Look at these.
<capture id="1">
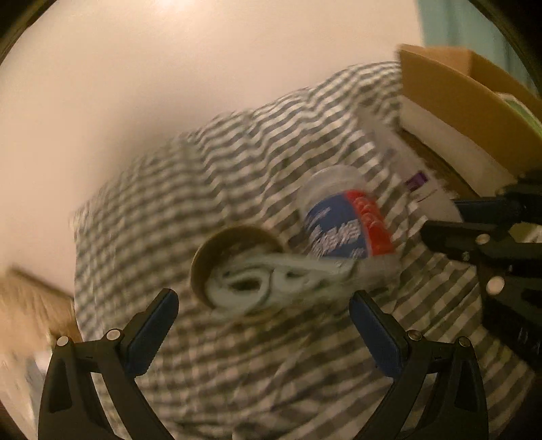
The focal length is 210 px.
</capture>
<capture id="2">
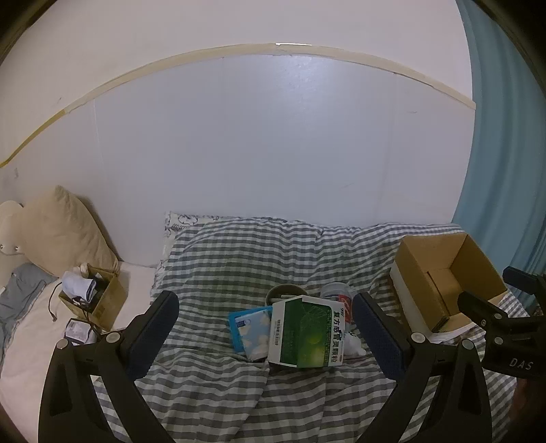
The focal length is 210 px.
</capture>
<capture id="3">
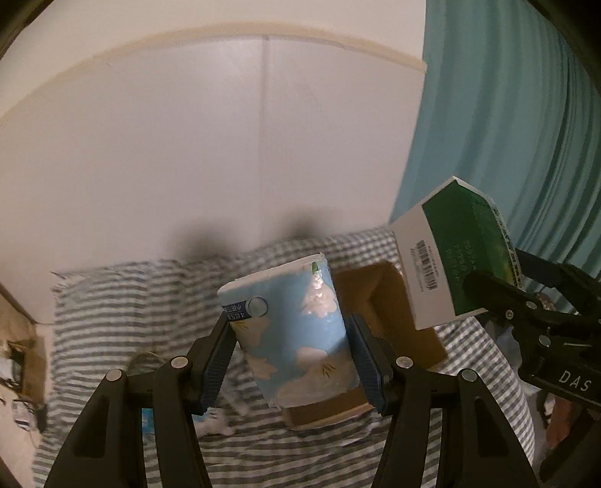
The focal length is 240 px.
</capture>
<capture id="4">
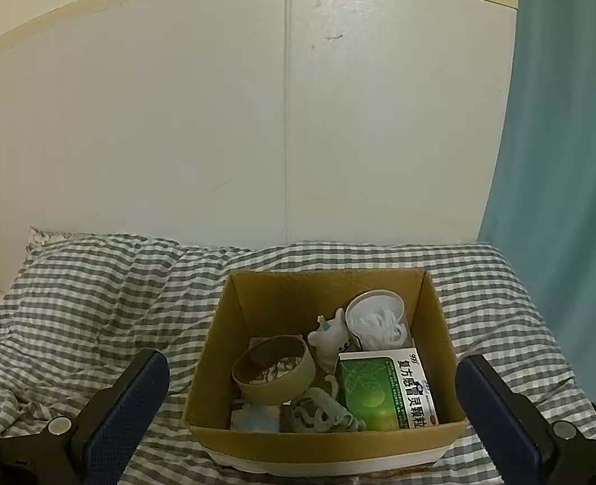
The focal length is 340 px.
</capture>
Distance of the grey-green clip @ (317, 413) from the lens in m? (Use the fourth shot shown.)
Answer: 0.273
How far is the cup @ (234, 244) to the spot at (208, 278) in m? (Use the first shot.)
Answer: 0.039
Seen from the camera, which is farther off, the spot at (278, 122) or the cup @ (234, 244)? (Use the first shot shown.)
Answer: spot at (278, 122)
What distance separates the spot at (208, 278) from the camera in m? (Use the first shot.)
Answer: 0.171
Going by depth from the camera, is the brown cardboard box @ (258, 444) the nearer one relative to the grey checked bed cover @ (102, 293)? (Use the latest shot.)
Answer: yep
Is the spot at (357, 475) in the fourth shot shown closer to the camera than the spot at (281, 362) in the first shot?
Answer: nope
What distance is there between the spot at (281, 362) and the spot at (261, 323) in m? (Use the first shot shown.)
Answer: 0.040
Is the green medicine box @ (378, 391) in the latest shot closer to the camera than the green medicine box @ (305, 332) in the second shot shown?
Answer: nope
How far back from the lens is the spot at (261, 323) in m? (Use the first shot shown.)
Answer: 0.153
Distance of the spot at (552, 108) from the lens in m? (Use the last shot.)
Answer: 0.441
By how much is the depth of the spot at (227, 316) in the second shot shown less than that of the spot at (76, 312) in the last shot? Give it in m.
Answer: 0.075
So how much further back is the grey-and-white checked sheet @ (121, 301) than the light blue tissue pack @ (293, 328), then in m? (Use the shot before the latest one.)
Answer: 0.238
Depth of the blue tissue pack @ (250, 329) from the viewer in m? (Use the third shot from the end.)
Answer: 0.288
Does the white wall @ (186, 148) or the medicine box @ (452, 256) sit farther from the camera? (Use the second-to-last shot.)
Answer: white wall
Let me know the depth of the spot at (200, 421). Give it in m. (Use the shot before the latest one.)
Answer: 0.226
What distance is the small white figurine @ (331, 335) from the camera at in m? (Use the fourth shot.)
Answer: 0.342
